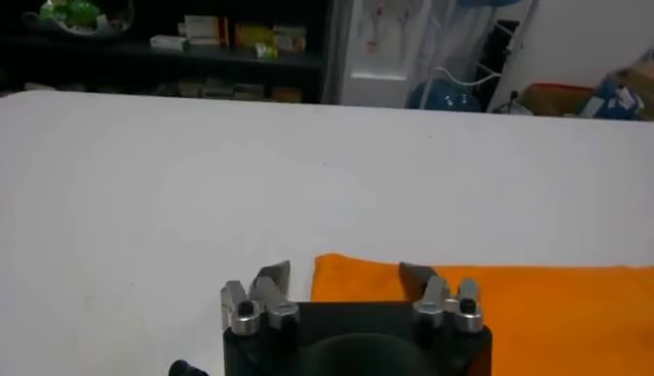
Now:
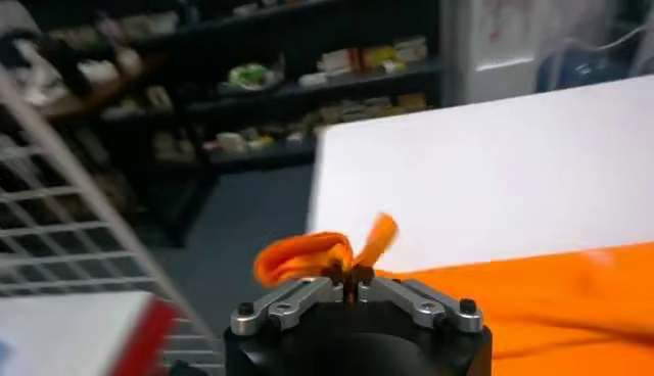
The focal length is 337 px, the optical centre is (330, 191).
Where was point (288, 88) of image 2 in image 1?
[134, 46]
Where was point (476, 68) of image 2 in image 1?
[351, 74]
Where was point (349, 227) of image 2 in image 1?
out of view
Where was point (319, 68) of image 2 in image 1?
[179, 33]
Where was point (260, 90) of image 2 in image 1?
[86, 36]
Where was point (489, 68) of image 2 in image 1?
[364, 78]
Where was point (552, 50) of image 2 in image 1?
[425, 77]
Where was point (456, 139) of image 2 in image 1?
[204, 150]
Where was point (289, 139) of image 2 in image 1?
hidden
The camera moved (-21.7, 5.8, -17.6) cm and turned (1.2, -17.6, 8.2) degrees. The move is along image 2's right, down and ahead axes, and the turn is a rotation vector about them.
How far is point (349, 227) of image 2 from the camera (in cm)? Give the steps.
Match in image 1: out of view, so can't triangulate
Depth ≈ 42.1 cm
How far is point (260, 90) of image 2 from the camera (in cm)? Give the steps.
Match in image 1: (86, 36)
Lens distortion: small
Without the rotation = (86, 36) rotated by (-1.2, 17.6, -8.2) degrees = (204, 91)
Parallax in x = 204 - 260 = -56 px
Pixels from centre = 204 - 330 = -126 px
Depth = (focal length * move right - pixels from centre * move ahead) / parallax = (337 * (-21.7) - (-126) * (-17.6)) / (-56) = (-7312.9 - 2217.6) / (-56) = -9530.5 / (-56) = 170.2 cm
